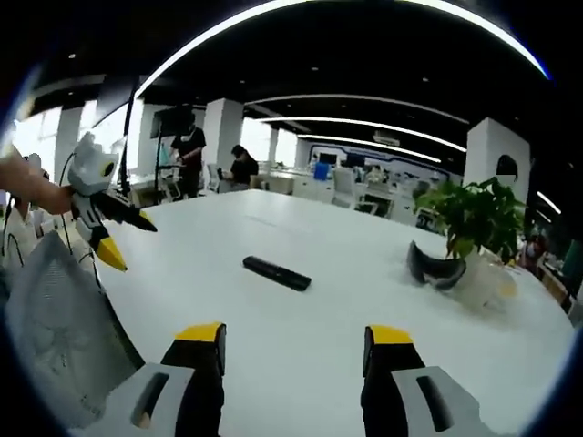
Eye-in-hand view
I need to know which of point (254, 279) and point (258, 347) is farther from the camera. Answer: Between point (258, 347) and point (254, 279), the one that lies farther from the camera is point (254, 279).
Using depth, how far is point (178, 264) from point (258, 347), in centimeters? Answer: A string stretched from point (178, 264) to point (258, 347) would measure 26.2 cm.
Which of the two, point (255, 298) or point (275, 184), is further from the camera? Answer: Comparing point (255, 298) with point (275, 184), the object at greater depth is point (275, 184).
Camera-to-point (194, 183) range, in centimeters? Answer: In camera coordinates, point (194, 183) has a depth of 232.1 cm.
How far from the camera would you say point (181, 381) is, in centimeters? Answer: As far as I can tell, point (181, 381) is 4.8 cm from the camera.
